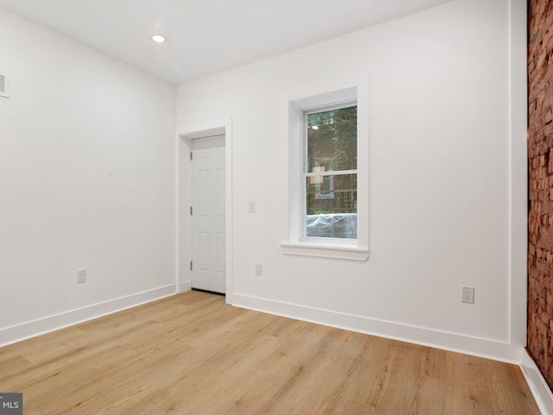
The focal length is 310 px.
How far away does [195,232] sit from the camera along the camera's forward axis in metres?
4.08

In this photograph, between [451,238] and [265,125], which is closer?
[451,238]

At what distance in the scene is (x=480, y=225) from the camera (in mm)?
2333

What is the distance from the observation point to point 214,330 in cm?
271

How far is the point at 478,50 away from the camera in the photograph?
7.69ft

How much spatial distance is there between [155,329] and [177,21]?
8.90 ft

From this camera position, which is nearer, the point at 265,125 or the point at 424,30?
the point at 424,30

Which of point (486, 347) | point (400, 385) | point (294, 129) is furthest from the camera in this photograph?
point (294, 129)

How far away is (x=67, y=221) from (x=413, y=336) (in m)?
3.21

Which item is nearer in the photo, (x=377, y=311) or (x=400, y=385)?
(x=400, y=385)

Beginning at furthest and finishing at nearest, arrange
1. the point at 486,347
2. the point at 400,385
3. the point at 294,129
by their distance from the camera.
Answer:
1. the point at 294,129
2. the point at 486,347
3. the point at 400,385

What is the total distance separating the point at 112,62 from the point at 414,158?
3.17 m

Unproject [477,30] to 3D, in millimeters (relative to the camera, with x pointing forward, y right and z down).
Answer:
(2344, 1494, -1317)

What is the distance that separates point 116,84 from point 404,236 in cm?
327

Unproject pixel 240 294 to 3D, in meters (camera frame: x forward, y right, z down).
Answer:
(3.42, -0.41, 0.98)

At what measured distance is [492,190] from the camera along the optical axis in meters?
2.29

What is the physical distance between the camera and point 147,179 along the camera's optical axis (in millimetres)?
3592

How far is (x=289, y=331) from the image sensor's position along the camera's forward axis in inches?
107

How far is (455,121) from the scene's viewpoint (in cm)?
241

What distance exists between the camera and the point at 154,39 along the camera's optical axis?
2.88 m

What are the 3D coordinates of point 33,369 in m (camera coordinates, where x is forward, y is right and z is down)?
(2.01, -1.63, 1.09)

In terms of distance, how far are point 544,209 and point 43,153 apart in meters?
3.73

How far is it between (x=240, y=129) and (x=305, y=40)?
3.64 ft
